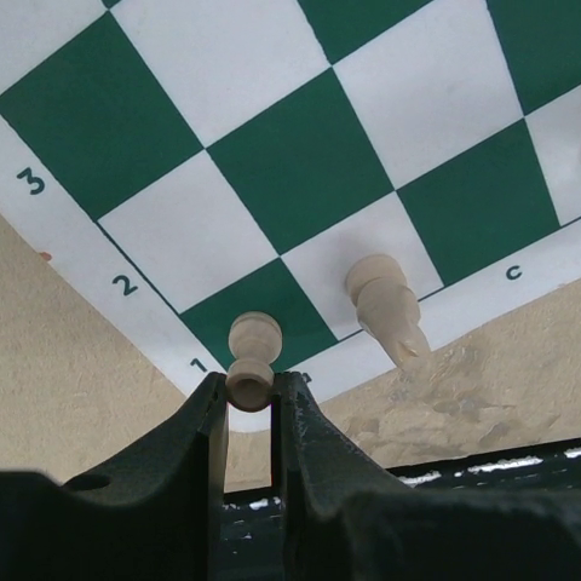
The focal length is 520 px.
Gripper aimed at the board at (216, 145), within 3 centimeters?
No
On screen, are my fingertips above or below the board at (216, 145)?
Below
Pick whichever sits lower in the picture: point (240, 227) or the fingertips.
The fingertips
